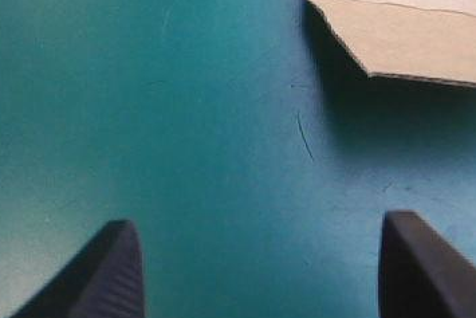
> For the next grasp on the teal-green cover at (71, 4), shift left or shift right?
a) left b) right
a
> Where is the teal-green cover at (71, 4) vertically relative to where my hand is pointing, in the wrist camera image? In cm, please.
0.3 centimeters up
> how far ahead along the gripper direction is the teal-green cover at (71, 4)
a) 19.1 centimeters b) 10.3 centimeters
a
